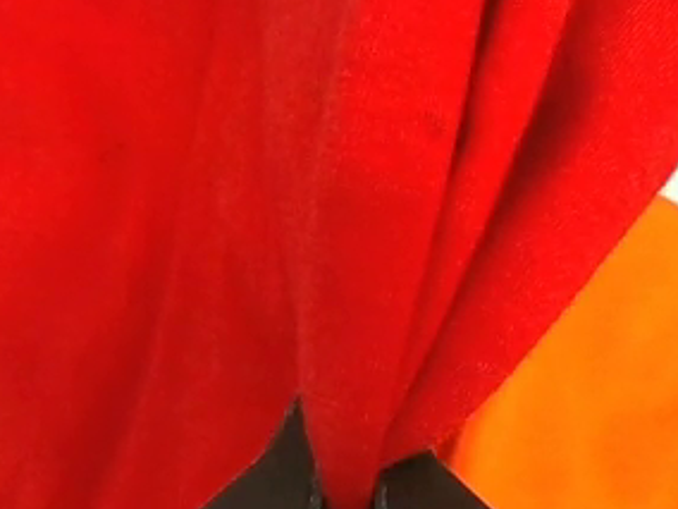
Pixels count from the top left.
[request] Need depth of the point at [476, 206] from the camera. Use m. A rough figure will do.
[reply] 0.10 m
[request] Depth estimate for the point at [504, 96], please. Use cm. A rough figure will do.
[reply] 10 cm
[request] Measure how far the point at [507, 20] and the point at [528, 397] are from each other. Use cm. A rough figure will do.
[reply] 17 cm
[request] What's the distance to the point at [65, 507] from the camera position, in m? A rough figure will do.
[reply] 0.21 m
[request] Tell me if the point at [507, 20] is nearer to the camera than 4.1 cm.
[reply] no
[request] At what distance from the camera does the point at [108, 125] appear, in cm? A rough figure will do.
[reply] 23 cm
